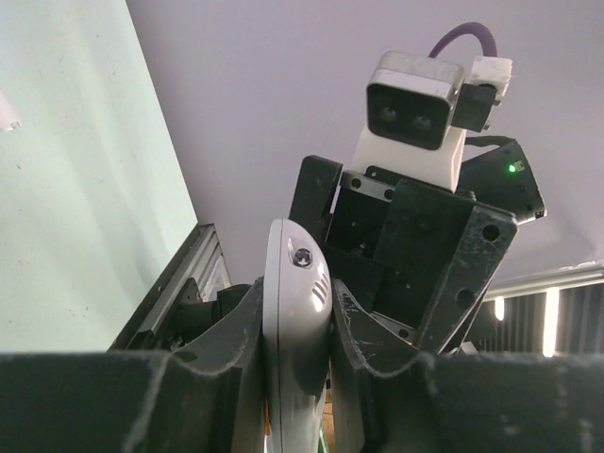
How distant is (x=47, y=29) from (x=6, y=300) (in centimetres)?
30.0

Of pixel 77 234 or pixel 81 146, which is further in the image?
pixel 81 146

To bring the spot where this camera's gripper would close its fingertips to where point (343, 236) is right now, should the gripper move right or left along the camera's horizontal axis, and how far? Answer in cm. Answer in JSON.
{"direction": "right", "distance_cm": 2.4}

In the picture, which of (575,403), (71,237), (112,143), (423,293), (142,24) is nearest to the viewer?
(575,403)

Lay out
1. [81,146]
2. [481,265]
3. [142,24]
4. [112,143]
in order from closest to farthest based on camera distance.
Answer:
[481,265] → [81,146] → [112,143] → [142,24]

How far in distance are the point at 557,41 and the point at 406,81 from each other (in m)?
0.717

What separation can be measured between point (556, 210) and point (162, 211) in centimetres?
81.4

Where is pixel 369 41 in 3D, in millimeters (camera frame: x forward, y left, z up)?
(691, -121, 353)

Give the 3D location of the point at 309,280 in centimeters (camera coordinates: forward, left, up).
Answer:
(10.2, -0.1, -1.4)

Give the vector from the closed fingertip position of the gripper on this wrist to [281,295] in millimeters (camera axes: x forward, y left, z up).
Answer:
(-53, 4, 0)

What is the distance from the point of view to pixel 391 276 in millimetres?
207

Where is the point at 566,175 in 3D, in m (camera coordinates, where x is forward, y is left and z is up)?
(0.780, -0.559, 0.116)

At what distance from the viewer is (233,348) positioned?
0.078 meters

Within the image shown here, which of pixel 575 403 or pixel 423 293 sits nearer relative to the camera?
pixel 575 403

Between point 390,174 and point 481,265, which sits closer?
point 481,265

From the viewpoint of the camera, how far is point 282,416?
0.104 metres

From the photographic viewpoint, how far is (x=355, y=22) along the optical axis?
26.71 inches

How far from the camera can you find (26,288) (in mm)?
316

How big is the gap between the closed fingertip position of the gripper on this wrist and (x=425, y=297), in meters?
0.087

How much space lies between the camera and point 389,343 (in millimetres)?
82

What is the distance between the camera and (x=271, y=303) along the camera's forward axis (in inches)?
3.77

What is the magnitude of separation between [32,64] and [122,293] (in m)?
0.264

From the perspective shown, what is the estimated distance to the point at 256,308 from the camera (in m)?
0.107

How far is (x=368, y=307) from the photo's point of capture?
213 millimetres

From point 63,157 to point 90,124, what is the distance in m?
0.077

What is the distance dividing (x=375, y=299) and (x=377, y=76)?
0.391 ft

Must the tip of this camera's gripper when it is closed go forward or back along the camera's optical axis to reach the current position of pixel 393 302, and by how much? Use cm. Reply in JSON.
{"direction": "forward", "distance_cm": 6.0}
